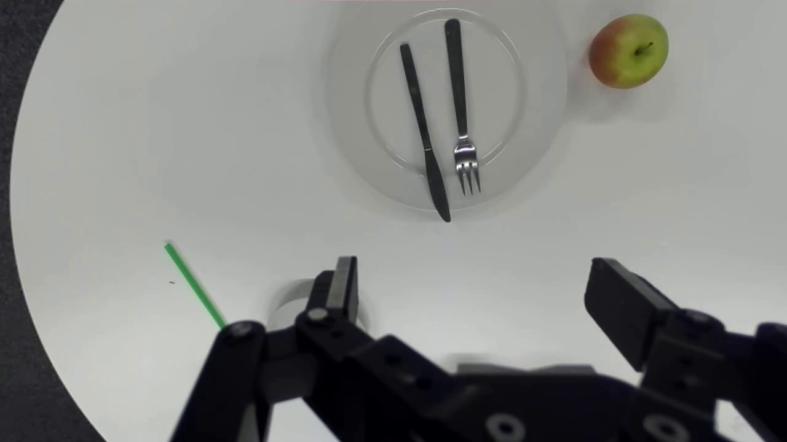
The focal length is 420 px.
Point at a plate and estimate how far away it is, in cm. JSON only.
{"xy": [348, 104], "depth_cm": 46.9}
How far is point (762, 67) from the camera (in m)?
0.446
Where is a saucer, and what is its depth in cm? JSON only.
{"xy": [284, 310], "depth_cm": 57.8}
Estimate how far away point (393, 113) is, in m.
0.480
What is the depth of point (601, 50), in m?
0.410
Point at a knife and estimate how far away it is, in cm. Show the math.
Pixel: (421, 116)
Opposite edges: (401, 45), (444, 220)
Size in pixels = √((444 − 401)² + (220 − 45)²) = 180 px
Actual size ≈ 20.1 cm
Distance = focal length × actual size ÷ size in pixels = 420 × 20.1 ÷ 180 = 46.9 cm
